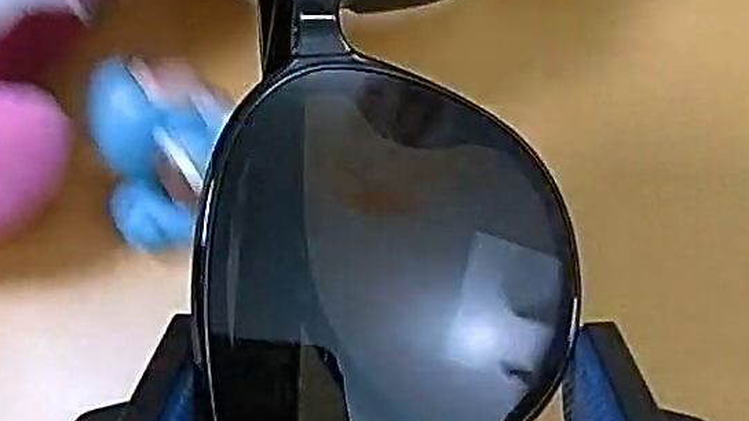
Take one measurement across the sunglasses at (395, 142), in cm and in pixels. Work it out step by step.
Real size ≈ 4.5 cm
Edges: (223, 131), (532, 151)
Size in pixels = √((532 - 223)² + (151 - 131)²) = 310 px
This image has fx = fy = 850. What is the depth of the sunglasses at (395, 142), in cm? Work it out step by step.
Distance = focal length × real size / size in pixels = 850 × 4.5 / 310 = 12.3 cm
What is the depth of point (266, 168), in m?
0.12
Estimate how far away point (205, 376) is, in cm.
10.4
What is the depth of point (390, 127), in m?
0.12
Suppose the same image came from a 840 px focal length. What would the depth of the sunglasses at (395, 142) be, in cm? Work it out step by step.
Distance = focal length × real size / size in pixels = 840 × 4.5 / 310 = 12.2 cm
